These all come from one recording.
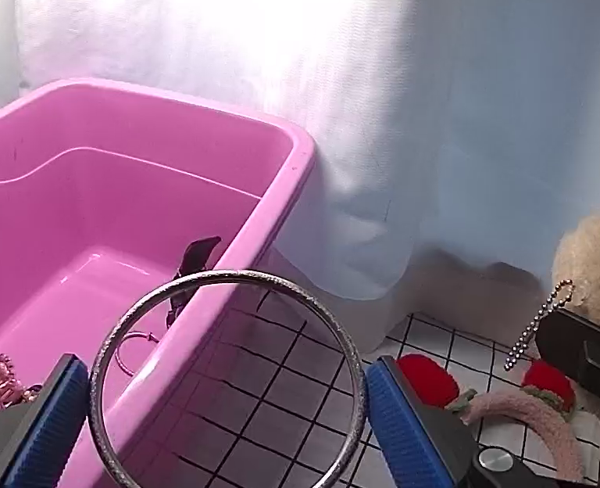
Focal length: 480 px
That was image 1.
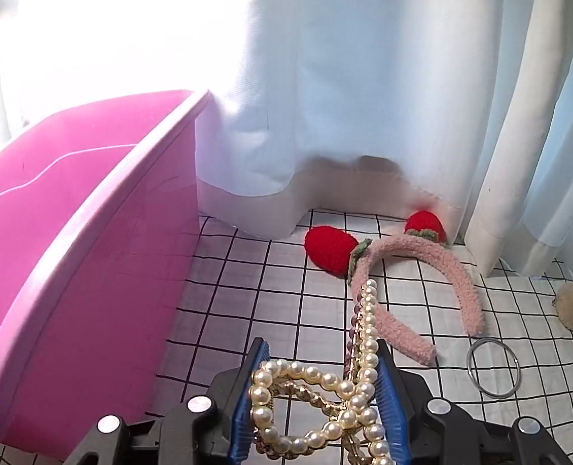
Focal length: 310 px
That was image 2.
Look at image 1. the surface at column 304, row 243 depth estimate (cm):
38
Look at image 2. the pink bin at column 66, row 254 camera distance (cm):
11
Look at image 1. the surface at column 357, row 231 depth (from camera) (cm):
35
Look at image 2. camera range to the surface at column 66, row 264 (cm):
11
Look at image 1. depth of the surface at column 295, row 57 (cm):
32
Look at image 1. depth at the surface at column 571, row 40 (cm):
29
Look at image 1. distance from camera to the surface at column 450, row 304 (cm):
46
